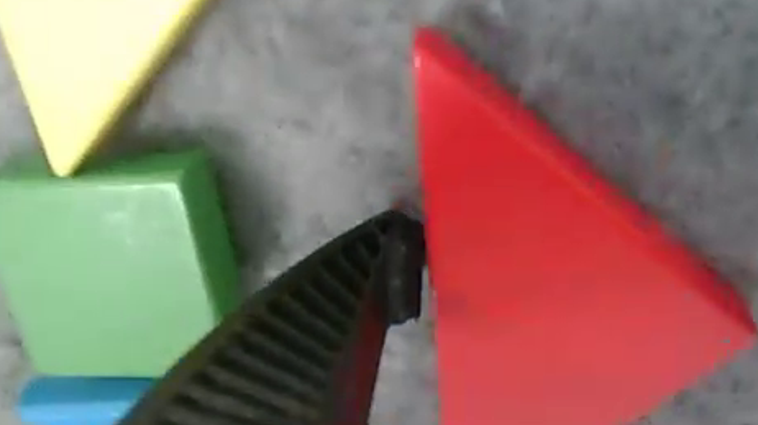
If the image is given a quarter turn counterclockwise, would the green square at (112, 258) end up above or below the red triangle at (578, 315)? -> below
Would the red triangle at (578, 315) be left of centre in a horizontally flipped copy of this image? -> yes
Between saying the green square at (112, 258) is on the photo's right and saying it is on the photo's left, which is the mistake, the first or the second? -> the first
